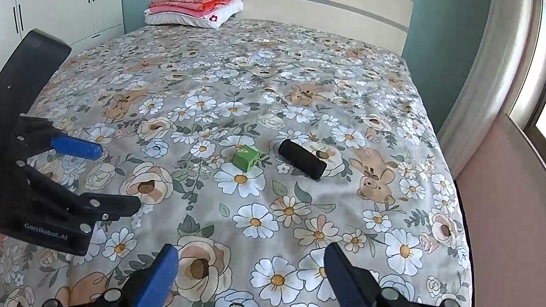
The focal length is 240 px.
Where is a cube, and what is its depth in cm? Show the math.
Location: (247, 160)
Edge pixels: (236, 167), (252, 146)
Span in the image = √((252 - 236)² + (167 - 146)²) = 26 px
Real span ≈ 4.4 cm
Distance from the camera = focal length · real span / span in the image = 240 · 4.4 / 26 = 40.6 cm
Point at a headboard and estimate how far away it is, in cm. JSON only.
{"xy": [329, 2], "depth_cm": 113.1}
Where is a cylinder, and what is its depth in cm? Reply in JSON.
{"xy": [301, 164], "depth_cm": 38.6}
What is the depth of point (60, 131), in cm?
16.7
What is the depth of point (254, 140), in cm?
44.3
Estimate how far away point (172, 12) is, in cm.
118.1
